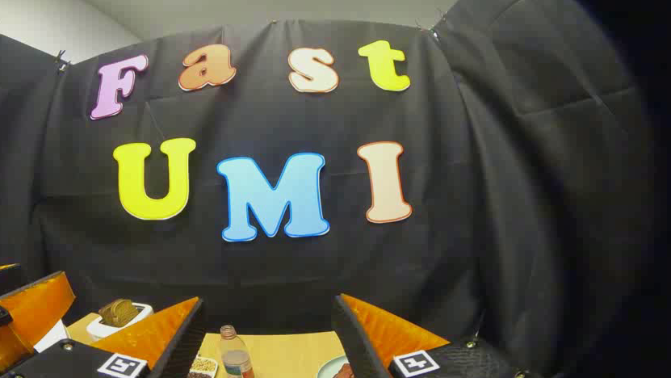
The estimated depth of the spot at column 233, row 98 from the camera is 80.7 centimeters.
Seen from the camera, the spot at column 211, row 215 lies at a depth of 75.1 centimeters.
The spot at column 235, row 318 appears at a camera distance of 72.9 centimeters.
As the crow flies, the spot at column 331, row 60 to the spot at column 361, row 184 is 56.4 centimeters.
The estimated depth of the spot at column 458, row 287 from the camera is 82.9 centimeters.
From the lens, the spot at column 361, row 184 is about 86.5 centimeters away.
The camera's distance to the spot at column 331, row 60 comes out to 91.7 centimeters.
